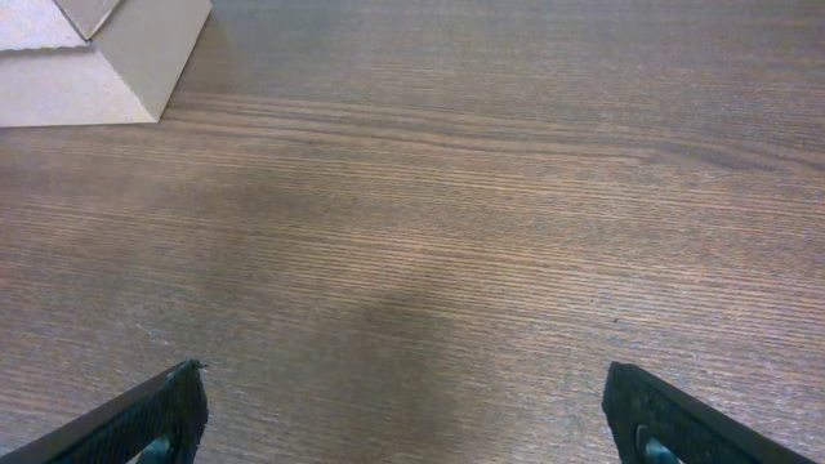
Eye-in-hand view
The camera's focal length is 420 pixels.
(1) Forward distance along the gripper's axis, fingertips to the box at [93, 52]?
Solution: Estimated 0.177 metres.
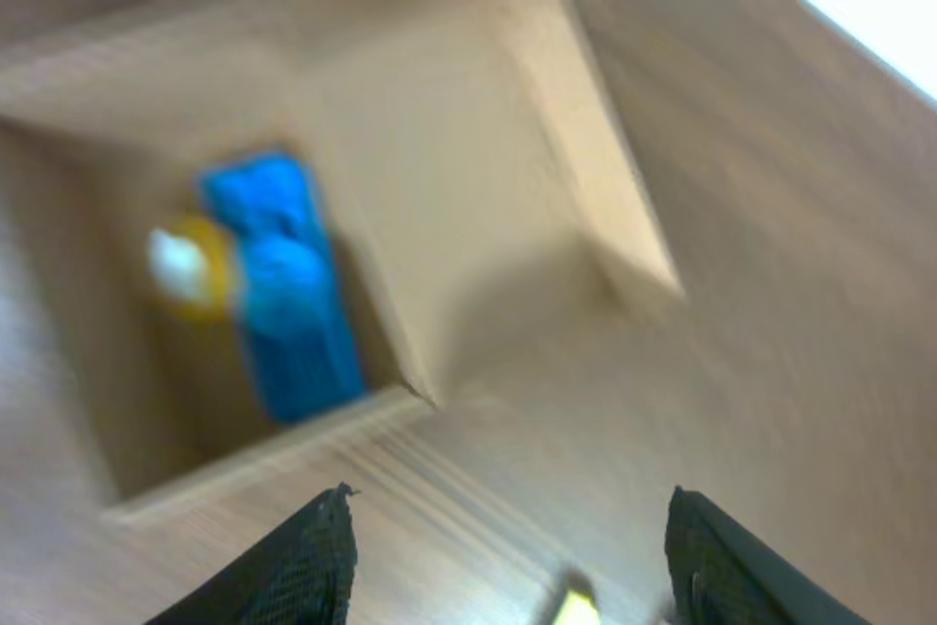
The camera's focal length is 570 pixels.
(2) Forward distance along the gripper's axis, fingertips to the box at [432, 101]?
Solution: Estimated 0.277 metres.
